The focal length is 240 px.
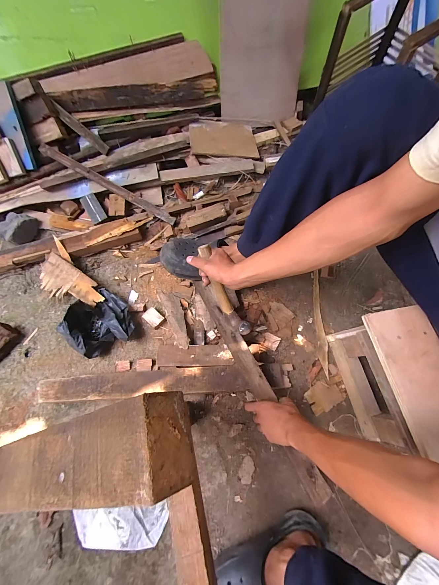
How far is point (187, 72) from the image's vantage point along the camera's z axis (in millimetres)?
879

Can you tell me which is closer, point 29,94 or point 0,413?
point 0,413

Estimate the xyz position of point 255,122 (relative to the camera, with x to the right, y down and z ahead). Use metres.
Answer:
(0.153, -0.714, 0.995)

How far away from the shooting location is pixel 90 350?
2.038 ft

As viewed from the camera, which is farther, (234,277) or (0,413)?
(0,413)

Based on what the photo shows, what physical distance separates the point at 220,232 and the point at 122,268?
350 mm

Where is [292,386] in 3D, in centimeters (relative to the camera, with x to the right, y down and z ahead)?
(19.6, 25.2, 63.7)

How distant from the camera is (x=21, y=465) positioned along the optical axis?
21.2 cm

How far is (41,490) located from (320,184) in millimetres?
451

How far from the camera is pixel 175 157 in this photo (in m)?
0.88

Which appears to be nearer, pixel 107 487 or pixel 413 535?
pixel 107 487

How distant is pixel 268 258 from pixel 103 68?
95.4 centimetres

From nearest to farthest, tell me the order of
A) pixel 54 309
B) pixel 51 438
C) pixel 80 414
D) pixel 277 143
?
pixel 51 438, pixel 80 414, pixel 54 309, pixel 277 143

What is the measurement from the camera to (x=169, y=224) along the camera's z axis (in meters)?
0.84

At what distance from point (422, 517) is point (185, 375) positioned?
1.597ft

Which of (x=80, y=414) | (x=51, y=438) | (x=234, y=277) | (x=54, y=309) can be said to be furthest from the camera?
(x=54, y=309)

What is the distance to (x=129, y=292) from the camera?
74.6 centimetres

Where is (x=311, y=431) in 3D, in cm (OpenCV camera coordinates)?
(14.8, 22.5, 38.4)

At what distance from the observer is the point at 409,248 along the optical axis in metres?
0.37

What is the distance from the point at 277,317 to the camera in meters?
0.72

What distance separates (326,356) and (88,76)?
3.956 ft

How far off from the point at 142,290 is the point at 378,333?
0.63m

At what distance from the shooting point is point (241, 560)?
45.8 cm
